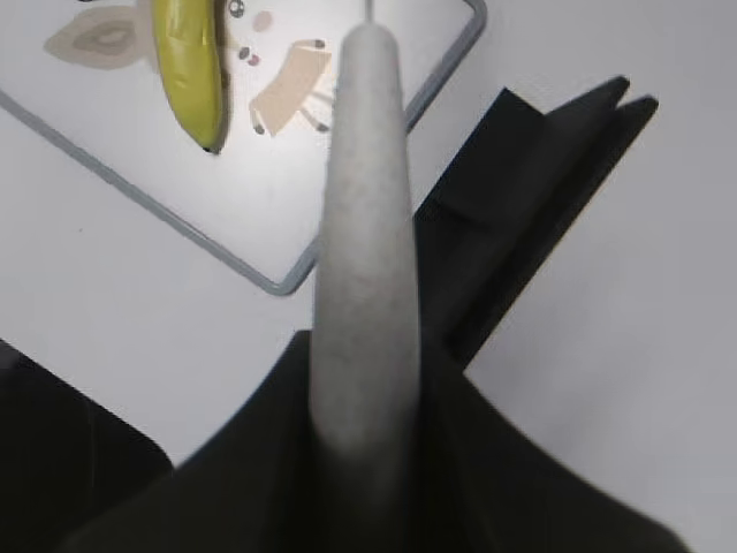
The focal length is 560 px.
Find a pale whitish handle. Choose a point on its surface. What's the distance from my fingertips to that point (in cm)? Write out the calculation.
Where the fingertips would meet: at (365, 374), depth: about 12.1 cm
Pale whitish handle: at (364, 373), depth: about 9.0 cm
Forward = object depth - fingertip depth = 9.0 - 12.1 = -3.1 cm
Right of the fingertips: about 0.0 cm
Down from the fingertips: about -0.7 cm
Straight-line distance = sqrt(forward^2 + right^2 + down^2) = sqrt((-3.1)^2 + 0.0^2 + (-0.7)^2) = 3.2 cm
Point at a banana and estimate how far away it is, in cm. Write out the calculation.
Position in the image: (182, 22)
Opposite edges: (161, 77), (220, 72)
Apparent span = sqrt((220 - 161)^2 + (77 - 72)^2) = 59 px
True span: about 3.2 cm
Distance from the camera = focal length * true span / apparent span = 560 * 3.2 / 59 = 30.4 cm
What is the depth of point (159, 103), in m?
0.347
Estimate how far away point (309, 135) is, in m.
0.346
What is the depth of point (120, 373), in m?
0.374
